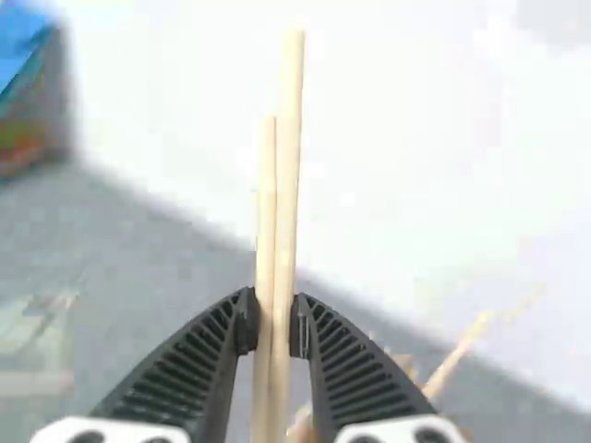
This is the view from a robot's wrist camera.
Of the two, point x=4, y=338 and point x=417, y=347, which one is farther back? point x=417, y=347
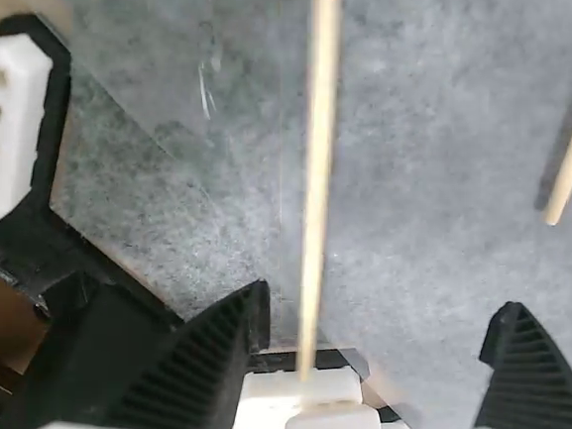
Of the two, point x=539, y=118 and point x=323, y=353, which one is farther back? point x=323, y=353
